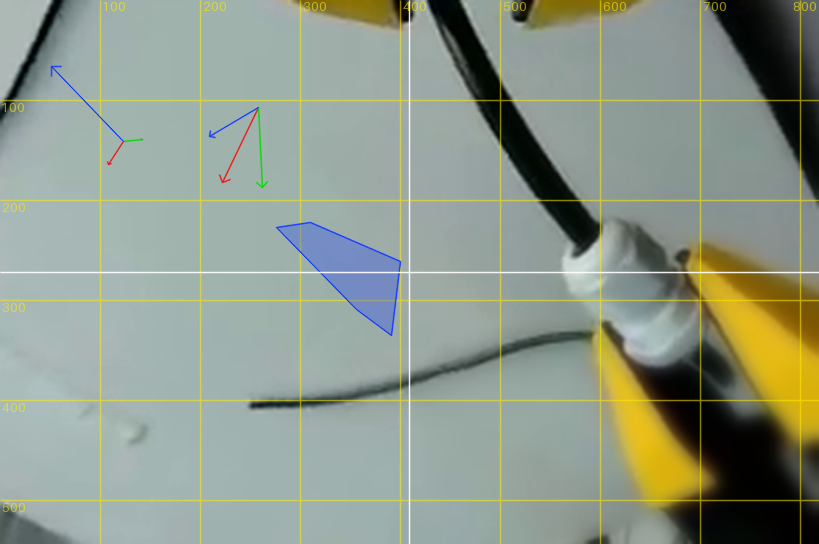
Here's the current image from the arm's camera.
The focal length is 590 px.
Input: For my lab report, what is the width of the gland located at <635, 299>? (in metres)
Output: Roughly 0.018 meters
